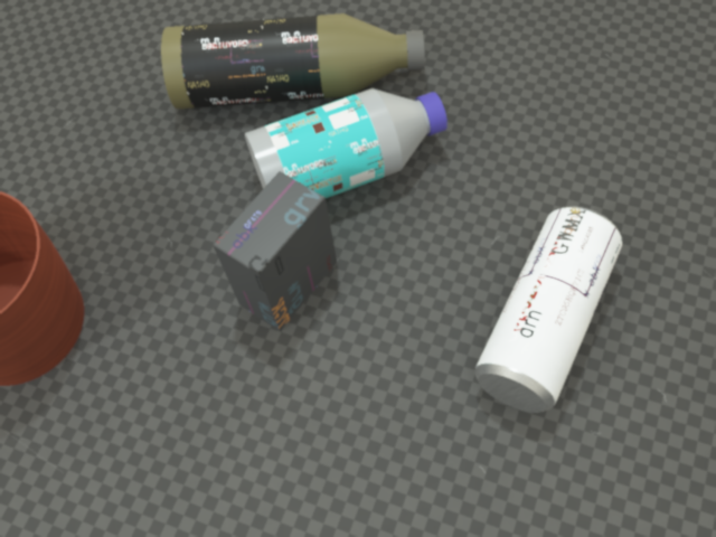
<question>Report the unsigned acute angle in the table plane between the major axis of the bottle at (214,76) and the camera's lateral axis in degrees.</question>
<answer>2°</answer>
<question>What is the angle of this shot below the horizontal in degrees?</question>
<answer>61°</answer>
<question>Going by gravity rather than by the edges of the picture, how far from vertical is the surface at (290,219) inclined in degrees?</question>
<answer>90°</answer>
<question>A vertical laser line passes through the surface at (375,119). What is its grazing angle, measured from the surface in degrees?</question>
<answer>71°</answer>
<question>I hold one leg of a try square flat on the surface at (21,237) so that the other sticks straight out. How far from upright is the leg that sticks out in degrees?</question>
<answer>85°</answer>
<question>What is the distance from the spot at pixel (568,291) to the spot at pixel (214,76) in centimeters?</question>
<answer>31.2cm</answer>
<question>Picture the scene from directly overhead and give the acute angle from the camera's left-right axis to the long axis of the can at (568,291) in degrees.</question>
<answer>62°</answer>
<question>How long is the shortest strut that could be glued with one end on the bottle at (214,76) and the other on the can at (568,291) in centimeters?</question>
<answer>16.4cm</answer>
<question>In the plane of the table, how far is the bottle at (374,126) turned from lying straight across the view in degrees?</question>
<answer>22°</answer>
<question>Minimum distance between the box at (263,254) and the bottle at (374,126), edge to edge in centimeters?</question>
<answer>1.0cm</answer>
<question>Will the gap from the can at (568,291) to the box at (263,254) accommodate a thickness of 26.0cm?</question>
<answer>no</answer>
